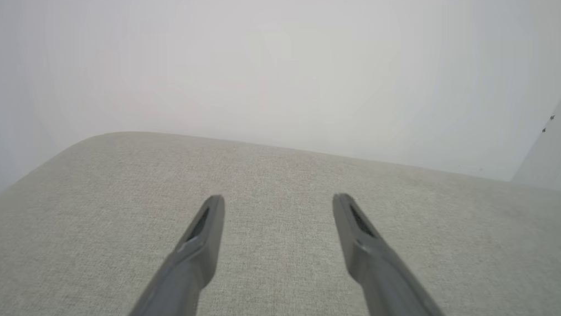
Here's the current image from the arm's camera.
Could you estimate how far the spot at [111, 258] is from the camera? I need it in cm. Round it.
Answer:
25 centimetres
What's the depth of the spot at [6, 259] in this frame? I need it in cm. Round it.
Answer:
23 centimetres
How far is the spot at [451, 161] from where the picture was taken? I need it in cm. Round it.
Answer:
73 centimetres
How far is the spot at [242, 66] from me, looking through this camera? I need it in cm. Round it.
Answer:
61 centimetres
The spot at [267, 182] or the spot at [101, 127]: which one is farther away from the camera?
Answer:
The spot at [101, 127]
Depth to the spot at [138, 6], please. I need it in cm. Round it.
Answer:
54 centimetres
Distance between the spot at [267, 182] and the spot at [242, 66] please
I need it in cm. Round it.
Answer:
33 centimetres
